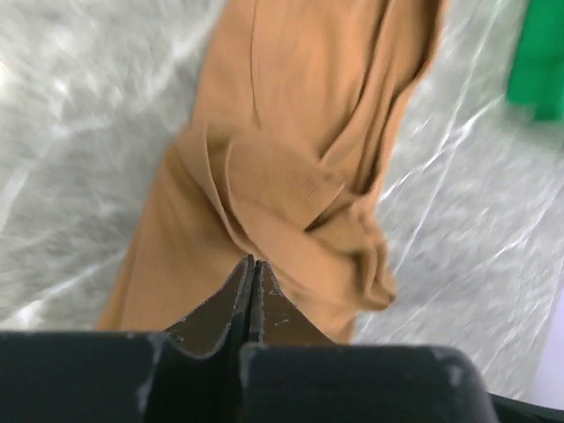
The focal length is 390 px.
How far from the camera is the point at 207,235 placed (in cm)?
22.1

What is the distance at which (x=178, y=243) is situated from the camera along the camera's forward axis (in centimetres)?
21.6

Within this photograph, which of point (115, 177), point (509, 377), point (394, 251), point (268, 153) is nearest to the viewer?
point (115, 177)

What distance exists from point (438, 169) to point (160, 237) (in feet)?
0.870

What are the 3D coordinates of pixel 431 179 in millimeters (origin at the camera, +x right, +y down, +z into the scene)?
(137, -29, 360)

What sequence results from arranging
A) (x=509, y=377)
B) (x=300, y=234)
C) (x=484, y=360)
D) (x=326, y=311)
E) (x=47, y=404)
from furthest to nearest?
(x=509, y=377) → (x=484, y=360) → (x=326, y=311) → (x=300, y=234) → (x=47, y=404)

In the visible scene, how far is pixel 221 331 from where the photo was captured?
7.9 centimetres

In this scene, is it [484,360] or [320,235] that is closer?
[320,235]

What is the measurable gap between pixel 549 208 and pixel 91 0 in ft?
1.863

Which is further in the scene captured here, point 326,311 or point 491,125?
point 491,125

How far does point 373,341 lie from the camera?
1.189ft

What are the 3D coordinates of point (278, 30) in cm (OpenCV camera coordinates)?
(-0.2, -10.7, 23.2)

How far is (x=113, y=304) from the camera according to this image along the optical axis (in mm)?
212

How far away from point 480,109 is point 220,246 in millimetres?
299

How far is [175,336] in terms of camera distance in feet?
0.242

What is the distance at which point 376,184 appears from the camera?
0.888 feet

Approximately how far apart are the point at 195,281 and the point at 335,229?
0.307 feet

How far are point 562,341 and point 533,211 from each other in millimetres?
279

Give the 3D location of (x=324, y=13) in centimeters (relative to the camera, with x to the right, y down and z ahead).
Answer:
(2.6, -12.4, 24.6)

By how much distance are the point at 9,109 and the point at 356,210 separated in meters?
0.193

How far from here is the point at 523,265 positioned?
20.27 inches

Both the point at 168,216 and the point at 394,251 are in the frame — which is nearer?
the point at 168,216

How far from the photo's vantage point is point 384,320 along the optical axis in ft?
1.199
